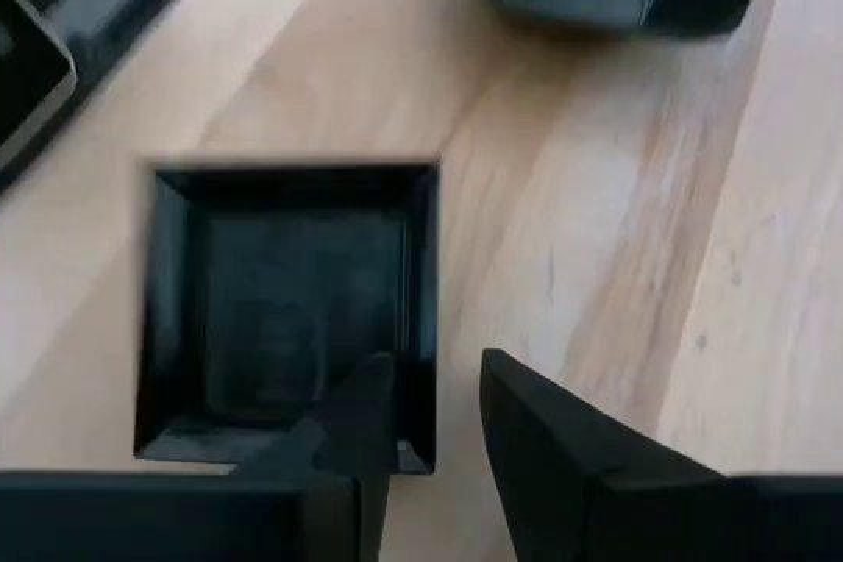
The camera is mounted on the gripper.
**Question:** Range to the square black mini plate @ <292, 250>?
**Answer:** 0.126 metres

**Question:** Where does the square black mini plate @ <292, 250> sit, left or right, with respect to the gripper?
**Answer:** left

